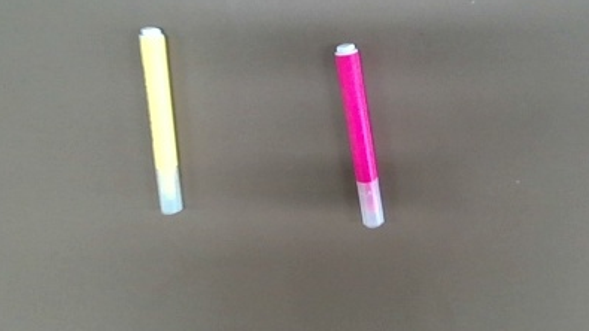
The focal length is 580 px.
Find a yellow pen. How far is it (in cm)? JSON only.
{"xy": [158, 121], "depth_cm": 39.8}
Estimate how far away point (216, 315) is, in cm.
45.6
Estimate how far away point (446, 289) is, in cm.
44.6
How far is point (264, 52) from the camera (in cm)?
39.0
